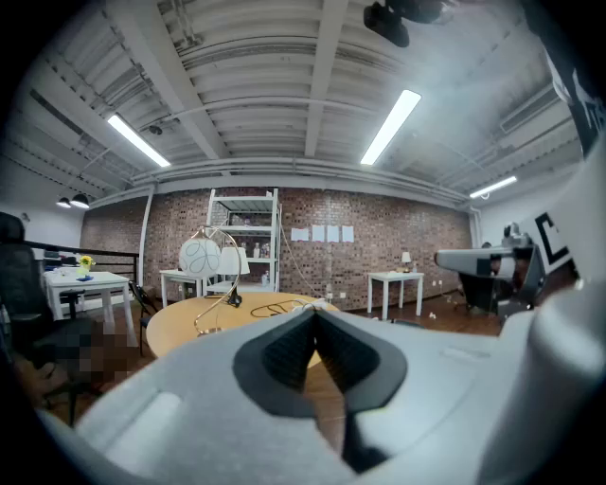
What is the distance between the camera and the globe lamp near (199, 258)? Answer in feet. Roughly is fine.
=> 1
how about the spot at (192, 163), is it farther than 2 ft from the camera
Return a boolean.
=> true
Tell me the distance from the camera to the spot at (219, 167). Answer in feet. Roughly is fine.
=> 6
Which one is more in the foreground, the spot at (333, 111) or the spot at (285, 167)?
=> spot at (333, 111)
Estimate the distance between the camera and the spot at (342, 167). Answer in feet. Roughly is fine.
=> 7
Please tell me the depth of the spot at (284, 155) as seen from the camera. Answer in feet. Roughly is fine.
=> 7
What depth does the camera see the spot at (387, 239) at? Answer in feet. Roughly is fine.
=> 8
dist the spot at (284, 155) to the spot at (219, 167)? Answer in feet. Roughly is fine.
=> 4
